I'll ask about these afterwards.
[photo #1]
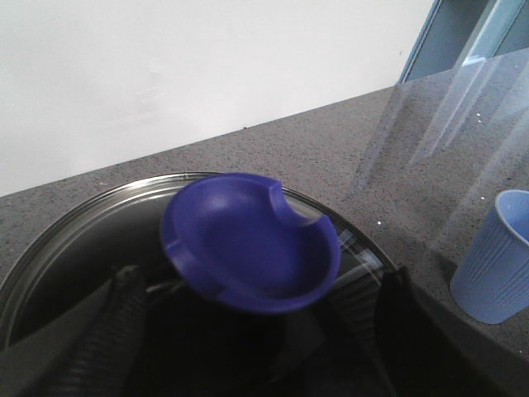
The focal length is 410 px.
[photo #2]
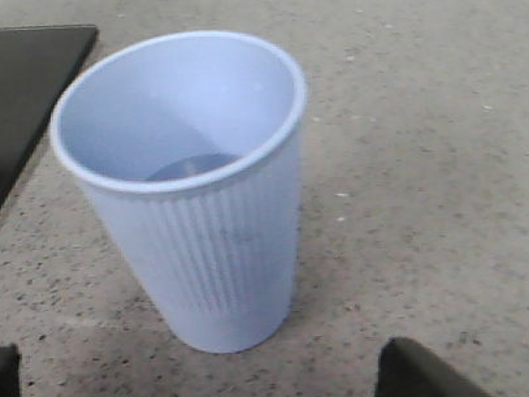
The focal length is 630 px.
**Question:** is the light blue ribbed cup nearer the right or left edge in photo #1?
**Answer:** Right

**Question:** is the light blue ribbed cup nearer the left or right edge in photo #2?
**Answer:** Left

